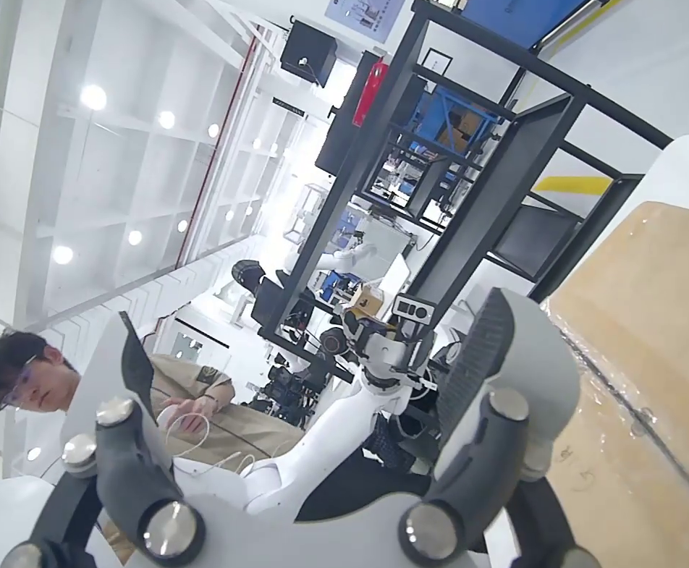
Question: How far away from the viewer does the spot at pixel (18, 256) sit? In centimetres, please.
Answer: Roughly 327.1 cm

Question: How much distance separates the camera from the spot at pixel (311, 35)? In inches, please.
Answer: Roughly 131.9 in

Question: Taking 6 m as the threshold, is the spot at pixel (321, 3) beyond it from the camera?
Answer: No

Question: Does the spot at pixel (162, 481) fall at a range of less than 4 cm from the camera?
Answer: No

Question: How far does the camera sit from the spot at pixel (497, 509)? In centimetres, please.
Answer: Roughly 6.8 cm

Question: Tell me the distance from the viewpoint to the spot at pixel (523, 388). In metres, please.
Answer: Roughly 0.084 m

